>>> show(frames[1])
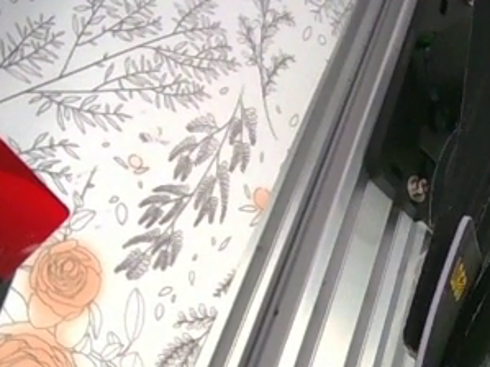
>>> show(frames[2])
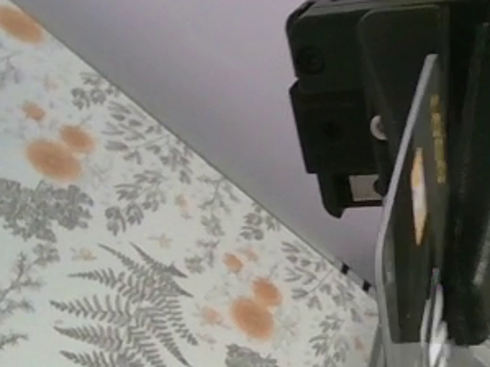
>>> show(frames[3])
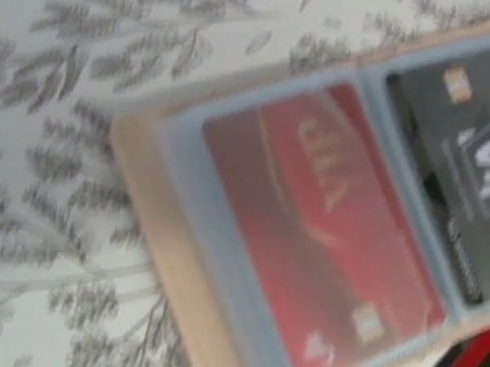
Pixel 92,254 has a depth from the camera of 0.225 meters.
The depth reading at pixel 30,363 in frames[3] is 0.217 meters.
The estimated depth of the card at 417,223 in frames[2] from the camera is 0.103 meters.
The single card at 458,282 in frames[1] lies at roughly 0.108 meters from the camera.
